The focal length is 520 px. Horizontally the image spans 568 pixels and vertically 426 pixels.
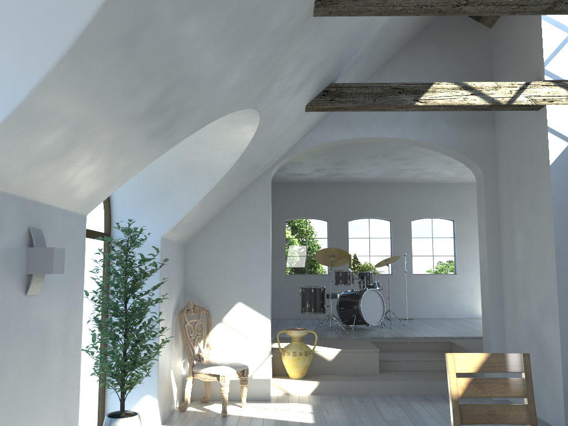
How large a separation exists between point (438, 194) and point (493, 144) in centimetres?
522

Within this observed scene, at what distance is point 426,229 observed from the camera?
37.8 ft

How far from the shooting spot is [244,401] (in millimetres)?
5693

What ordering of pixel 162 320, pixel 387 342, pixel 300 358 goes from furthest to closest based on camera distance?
pixel 387 342, pixel 300 358, pixel 162 320

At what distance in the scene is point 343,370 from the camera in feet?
22.2

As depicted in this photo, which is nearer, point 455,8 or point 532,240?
point 455,8

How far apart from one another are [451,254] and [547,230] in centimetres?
650

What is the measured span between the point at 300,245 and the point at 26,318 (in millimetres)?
9157

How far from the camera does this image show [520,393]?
9.42 feet

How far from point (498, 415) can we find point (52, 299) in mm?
2495

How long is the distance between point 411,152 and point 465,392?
621cm

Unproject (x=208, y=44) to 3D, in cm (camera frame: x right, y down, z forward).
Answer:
(-38, -84, 262)

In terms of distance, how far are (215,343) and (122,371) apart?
1.90 metres

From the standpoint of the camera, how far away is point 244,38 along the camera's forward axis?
287 cm

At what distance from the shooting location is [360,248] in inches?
452

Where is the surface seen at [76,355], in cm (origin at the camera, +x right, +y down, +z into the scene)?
(-122, 84, 306)

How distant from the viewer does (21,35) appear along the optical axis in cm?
185

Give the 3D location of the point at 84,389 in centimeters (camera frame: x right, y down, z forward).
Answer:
(-172, 152, 451)

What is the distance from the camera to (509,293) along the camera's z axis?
19.5 feet

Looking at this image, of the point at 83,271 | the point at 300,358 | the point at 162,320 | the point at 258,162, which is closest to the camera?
the point at 83,271

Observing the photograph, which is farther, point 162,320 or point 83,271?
point 162,320

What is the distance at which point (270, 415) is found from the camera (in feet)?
17.6
